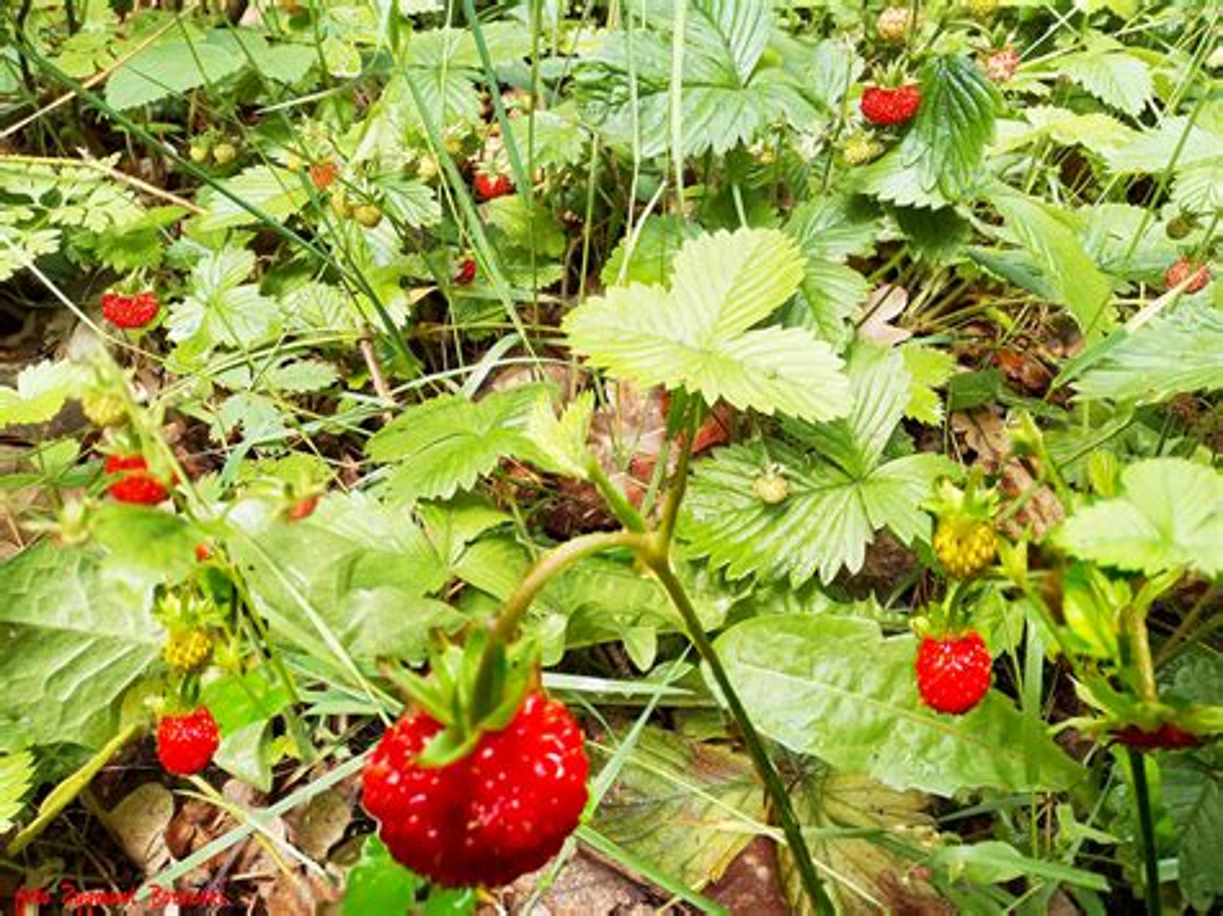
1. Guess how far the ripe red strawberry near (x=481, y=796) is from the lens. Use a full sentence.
The ripe red strawberry near (x=481, y=796) has a depth from the camera of 0.11m.
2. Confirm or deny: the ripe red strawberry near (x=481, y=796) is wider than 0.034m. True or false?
false
